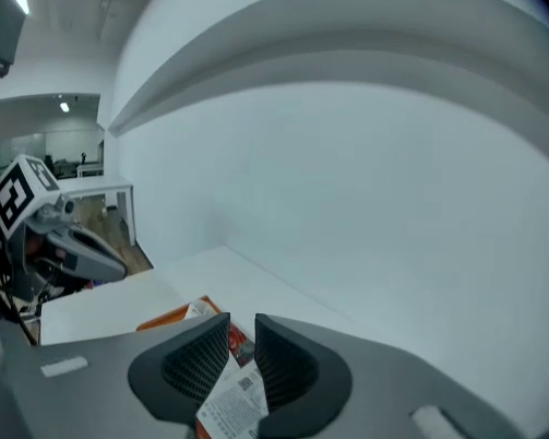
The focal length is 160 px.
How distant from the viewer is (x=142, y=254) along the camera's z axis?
1.494m

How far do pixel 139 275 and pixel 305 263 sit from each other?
1.536 feet

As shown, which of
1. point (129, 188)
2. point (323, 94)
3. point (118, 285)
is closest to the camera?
point (118, 285)

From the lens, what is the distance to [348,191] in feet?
1.256

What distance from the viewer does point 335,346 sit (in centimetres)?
6.3

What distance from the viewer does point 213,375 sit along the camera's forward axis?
0.237ft

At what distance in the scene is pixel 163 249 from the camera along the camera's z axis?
1031 millimetres

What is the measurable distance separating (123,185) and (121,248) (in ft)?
2.605

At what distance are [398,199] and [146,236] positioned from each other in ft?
5.671

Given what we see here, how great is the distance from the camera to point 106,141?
1.902 m

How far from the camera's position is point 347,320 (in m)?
0.390

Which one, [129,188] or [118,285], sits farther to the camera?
[129,188]

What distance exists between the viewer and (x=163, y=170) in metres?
0.883

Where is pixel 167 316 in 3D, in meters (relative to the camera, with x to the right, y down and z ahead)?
(-0.166, 0.153, 0.200)

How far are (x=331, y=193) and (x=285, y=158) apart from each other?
160 mm

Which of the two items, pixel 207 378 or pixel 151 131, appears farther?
pixel 151 131

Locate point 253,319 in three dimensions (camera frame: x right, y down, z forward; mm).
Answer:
(-42, 228, 335)
